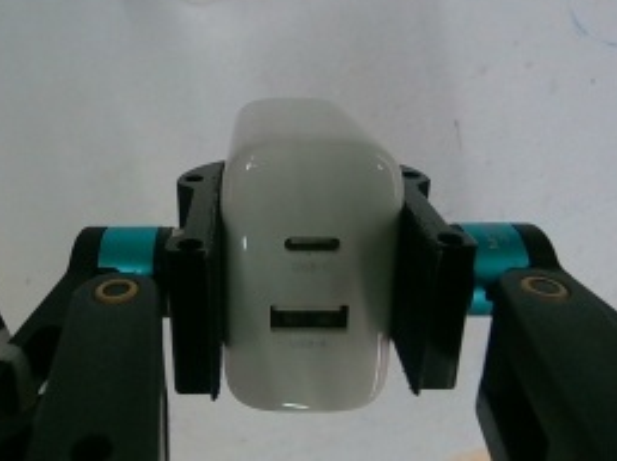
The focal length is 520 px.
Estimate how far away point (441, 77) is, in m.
0.240
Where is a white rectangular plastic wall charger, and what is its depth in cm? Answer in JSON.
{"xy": [312, 180], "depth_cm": 8.7}
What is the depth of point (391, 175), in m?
0.088
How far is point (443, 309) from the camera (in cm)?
7.9
